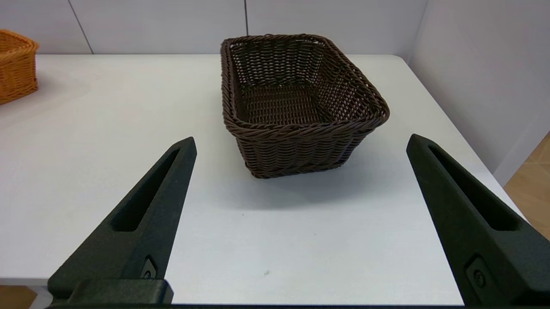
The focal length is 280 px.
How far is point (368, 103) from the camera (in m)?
0.342
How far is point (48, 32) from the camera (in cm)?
67.4
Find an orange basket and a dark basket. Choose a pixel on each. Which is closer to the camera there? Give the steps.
Orange basket: pixel (18, 46), depth ≈ 54.2 cm
Dark basket: pixel (304, 105), depth ≈ 48.8 cm
Comparison: 48.8 < 54.2
Answer: dark basket
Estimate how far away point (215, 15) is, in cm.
62.7
